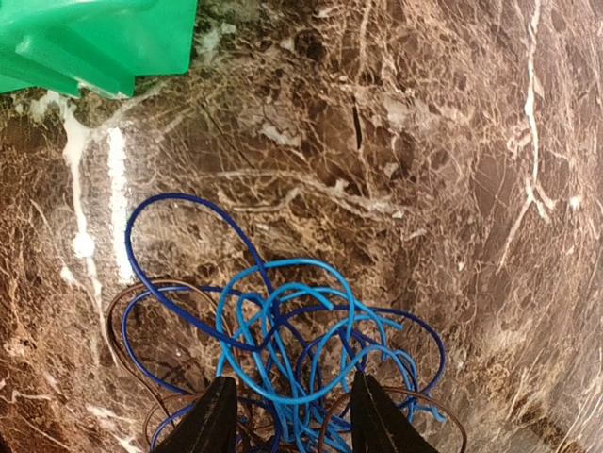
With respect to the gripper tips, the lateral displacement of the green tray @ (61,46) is 4.9 centimetres left.
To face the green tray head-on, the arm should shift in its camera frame up.
